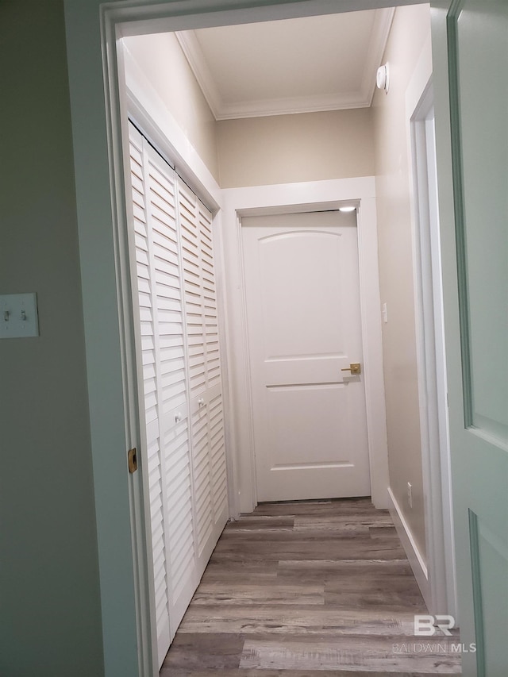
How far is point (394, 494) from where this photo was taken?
311 cm

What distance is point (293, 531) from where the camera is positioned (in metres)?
3.15

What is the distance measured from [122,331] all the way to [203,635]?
1486mm

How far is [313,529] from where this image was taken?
10.3 feet

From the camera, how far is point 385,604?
2.24 metres

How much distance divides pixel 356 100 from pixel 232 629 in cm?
303

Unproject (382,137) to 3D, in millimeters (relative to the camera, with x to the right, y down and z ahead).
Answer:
(719, -1127, 2967)

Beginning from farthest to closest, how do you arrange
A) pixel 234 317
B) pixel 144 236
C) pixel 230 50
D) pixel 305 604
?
1. pixel 234 317
2. pixel 230 50
3. pixel 305 604
4. pixel 144 236

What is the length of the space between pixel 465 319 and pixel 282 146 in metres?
2.65

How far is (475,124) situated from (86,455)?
3.54 feet

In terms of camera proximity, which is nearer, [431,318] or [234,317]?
[431,318]

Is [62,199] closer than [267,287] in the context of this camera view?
Yes

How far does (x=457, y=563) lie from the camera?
1191 mm

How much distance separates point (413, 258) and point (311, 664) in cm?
159

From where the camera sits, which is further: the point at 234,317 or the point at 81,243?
the point at 234,317

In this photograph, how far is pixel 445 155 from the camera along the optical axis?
111cm

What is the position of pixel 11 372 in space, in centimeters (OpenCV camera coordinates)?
(-58, 8, 127)

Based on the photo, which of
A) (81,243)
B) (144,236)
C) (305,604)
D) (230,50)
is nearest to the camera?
(81,243)

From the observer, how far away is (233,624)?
2.16 m

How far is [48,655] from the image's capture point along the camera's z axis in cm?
126

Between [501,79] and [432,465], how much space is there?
5.16 feet

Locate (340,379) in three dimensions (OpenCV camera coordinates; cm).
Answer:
(59, 28, 361)

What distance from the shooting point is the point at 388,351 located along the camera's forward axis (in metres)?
3.10
